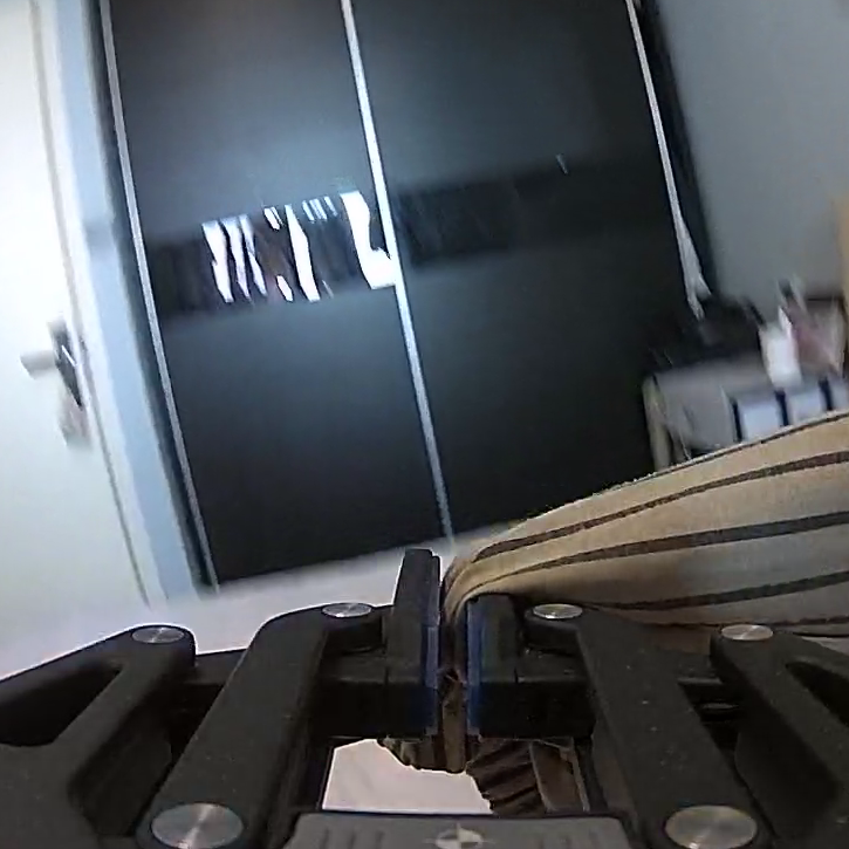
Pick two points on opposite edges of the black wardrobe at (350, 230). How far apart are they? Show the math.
Actual size ≈ 171.1 cm
Edge pixels: (132, 278), (683, 159)
Size in pixels = √((683 - 132)² + (278 - 159)²) = 564 px
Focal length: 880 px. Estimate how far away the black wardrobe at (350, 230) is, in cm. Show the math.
Depth = focal length · actual size / size in pixels = 880 · 171.1 / 564 = 267.0 cm
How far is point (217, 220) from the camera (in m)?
2.439
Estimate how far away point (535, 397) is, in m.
2.574
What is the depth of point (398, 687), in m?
0.094
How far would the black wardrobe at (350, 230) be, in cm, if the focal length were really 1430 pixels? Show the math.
Depth = focal length · actual size / size in pixels = 1430 · 171.1 / 564 = 433.8 cm
